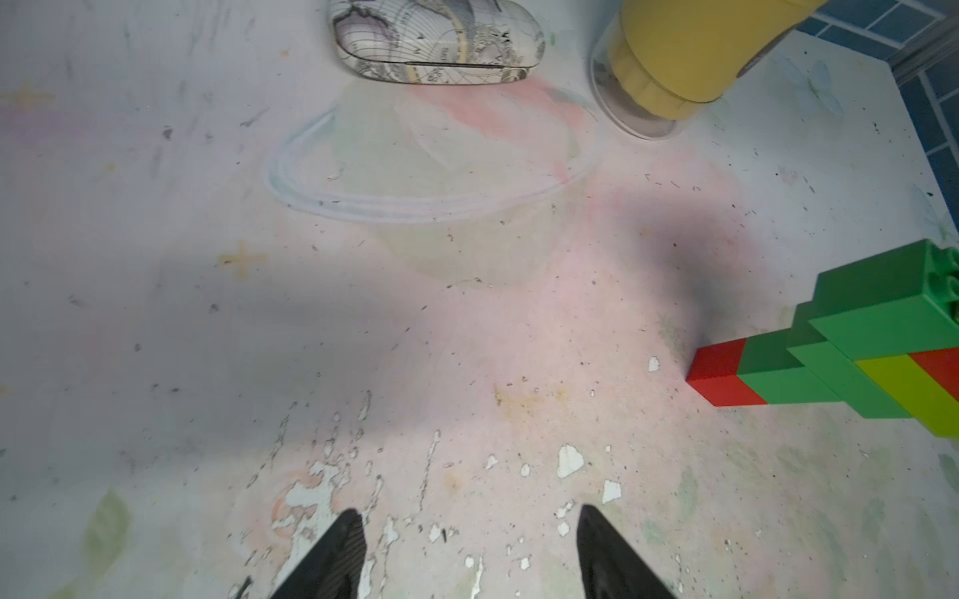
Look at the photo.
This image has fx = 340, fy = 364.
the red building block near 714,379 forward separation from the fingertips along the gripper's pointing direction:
13.7 centimetres
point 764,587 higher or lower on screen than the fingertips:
Lower
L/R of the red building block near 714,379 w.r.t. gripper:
Right
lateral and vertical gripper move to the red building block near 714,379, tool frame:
Right: 17.8 centimetres; down: 5.8 centimetres
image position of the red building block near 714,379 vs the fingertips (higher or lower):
Higher
